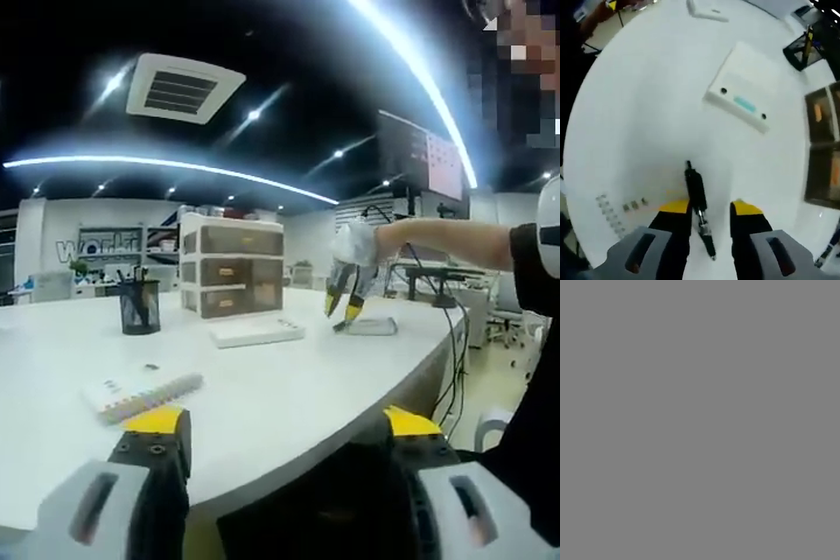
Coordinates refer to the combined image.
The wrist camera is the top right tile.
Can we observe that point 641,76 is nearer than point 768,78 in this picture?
Yes

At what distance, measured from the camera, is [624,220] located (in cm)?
9.5

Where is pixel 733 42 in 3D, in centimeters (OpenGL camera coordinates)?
(5.5, 18.0, -16.8)

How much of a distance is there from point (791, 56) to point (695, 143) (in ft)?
1.041

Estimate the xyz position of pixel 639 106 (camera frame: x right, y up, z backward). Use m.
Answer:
(-0.069, 0.038, -0.124)

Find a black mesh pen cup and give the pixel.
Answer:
(801,50)

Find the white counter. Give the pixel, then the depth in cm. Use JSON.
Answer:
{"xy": [634, 117], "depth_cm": 12.2}

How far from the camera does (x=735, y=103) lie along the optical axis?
0.426ft

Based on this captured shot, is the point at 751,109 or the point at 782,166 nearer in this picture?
the point at 751,109

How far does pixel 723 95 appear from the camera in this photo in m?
0.128

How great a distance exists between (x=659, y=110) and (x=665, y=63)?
0.224 ft

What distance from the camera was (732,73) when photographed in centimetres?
13.6

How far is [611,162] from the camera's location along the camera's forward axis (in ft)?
0.361

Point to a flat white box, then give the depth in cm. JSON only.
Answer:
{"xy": [744, 87], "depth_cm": 13.7}

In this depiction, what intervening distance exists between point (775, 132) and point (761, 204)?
0.349ft

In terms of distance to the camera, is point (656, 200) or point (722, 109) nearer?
point (656, 200)

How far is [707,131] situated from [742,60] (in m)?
0.118

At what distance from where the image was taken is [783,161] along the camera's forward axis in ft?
0.508

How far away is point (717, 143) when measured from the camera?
0.449ft

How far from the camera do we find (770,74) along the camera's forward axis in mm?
155
